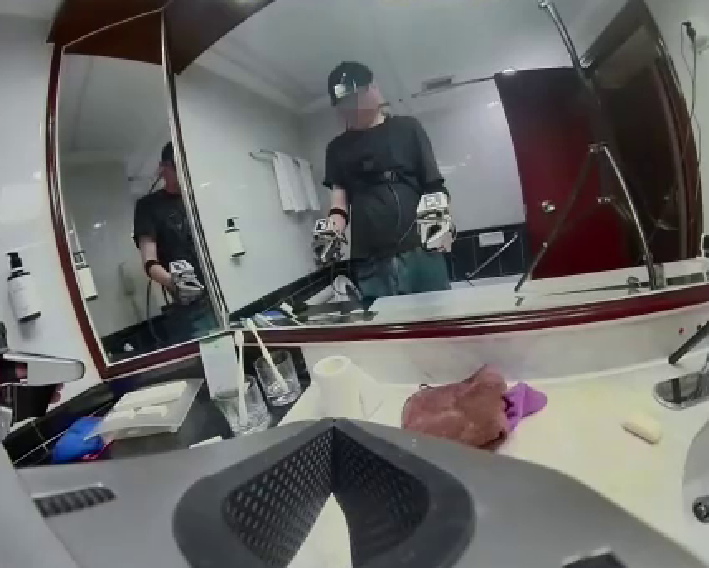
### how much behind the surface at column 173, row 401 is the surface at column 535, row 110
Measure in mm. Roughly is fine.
731mm

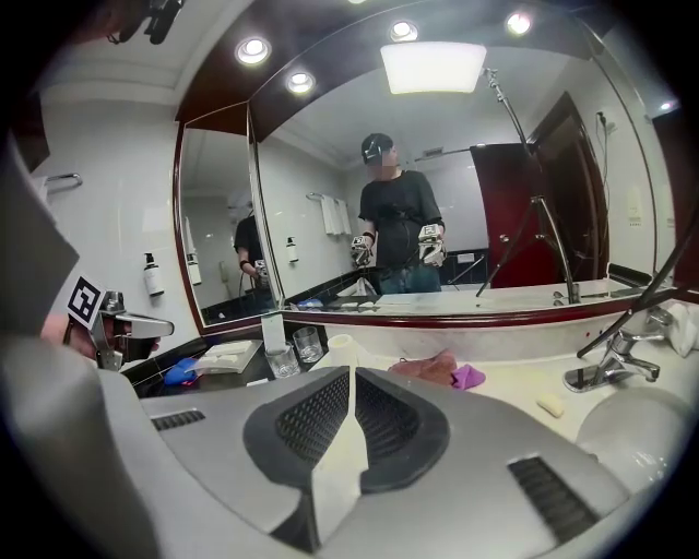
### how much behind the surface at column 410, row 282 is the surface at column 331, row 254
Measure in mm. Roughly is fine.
519mm

